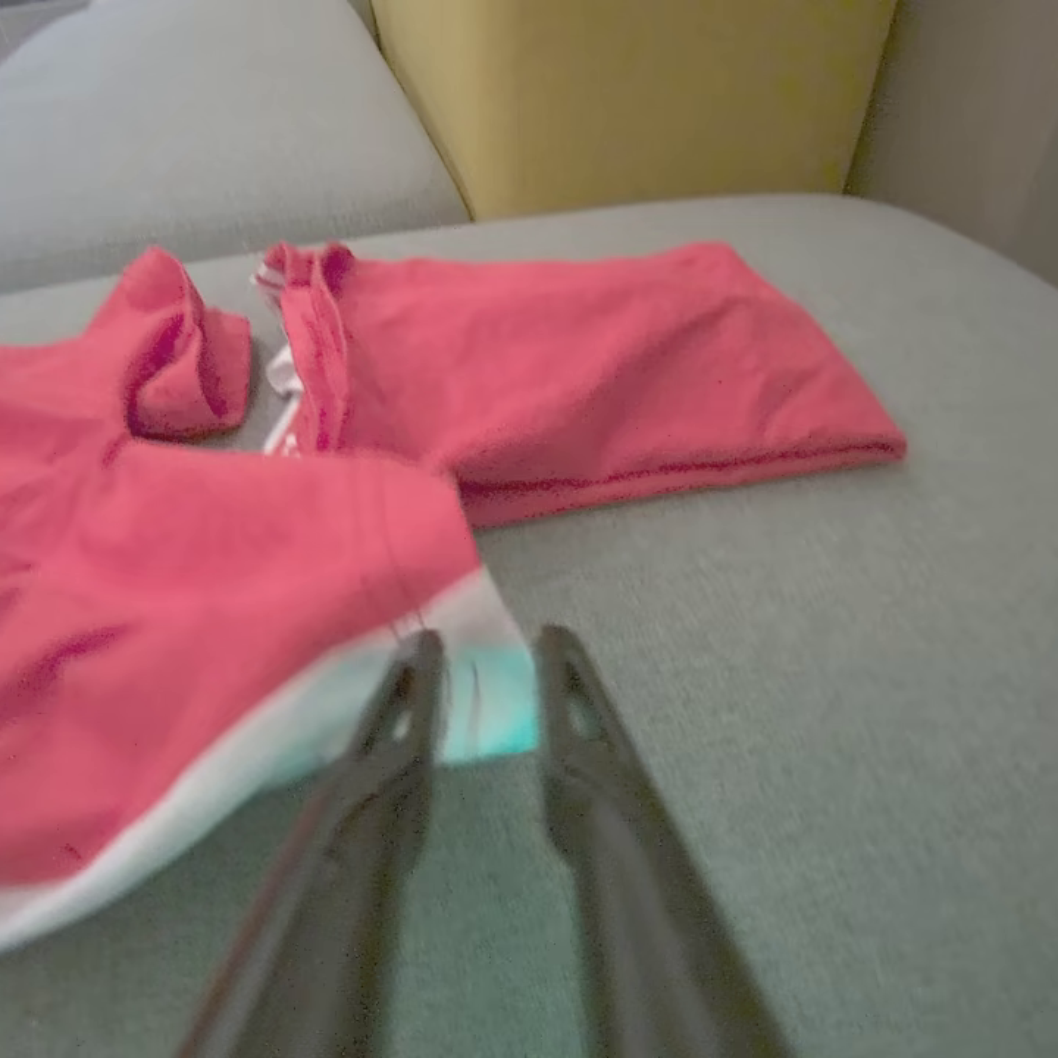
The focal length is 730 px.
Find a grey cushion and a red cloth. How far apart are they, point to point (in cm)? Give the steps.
Grey cushion: at (1014, 666), depth: about 20.5 cm
Red cloth: at (589, 384), depth: about 23.5 cm
Gap in the image plane: about 14.7 cm
Depth gap = 23.5 - 20.5 = 3.0 cm
Distance = sqrt(gap in the image plane^2 + depth gap^2) = sqrt(14.7^2 + 3.0^2) = 15.0 cm
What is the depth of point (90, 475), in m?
0.214
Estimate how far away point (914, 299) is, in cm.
35.1
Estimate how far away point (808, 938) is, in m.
0.162
